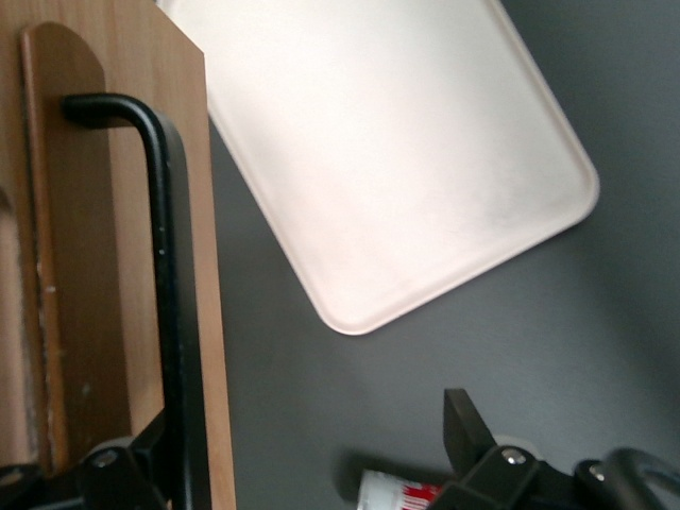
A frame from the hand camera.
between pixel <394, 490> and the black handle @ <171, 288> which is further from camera pixel <394, 490>
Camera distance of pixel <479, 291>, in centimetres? 38.2 centimetres
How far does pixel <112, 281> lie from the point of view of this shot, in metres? 0.140 metres
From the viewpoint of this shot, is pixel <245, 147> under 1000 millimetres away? yes
